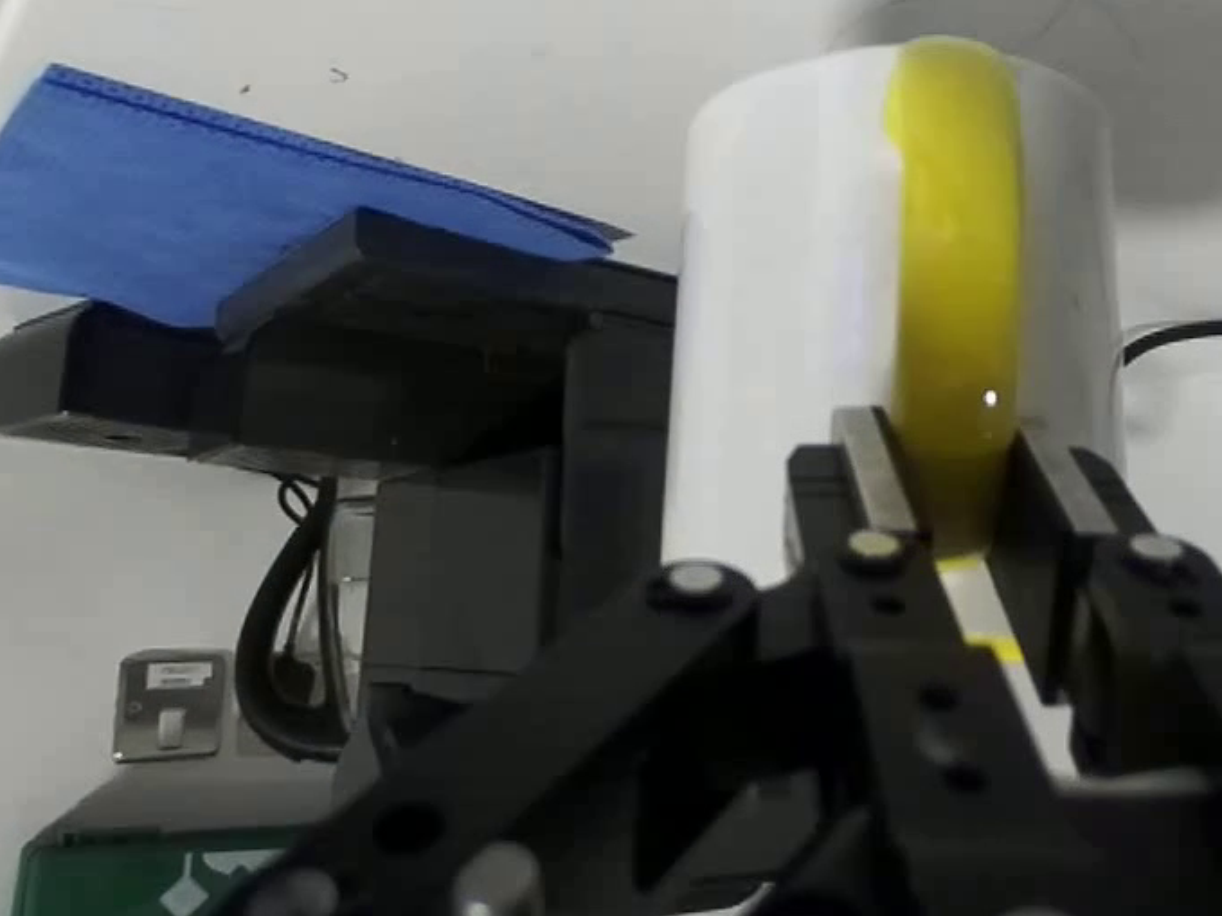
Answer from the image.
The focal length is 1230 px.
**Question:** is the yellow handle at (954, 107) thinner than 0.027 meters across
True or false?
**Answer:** true

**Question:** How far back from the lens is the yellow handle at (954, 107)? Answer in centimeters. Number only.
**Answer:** 16.6

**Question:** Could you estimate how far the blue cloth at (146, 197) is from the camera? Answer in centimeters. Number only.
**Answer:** 43.6

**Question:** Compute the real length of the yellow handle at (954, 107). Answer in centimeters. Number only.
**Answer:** 7.2

